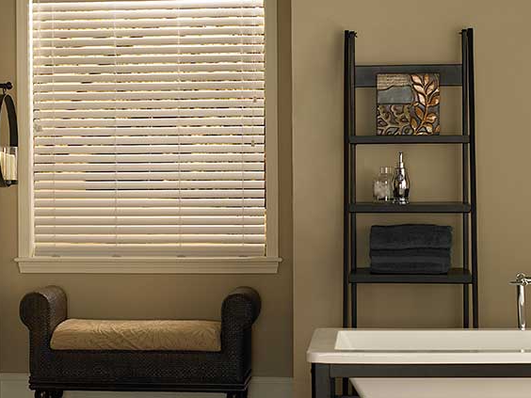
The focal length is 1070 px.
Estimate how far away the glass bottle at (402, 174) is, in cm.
430.1
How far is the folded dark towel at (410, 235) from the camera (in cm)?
421.1
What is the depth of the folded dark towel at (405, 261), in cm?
421.5
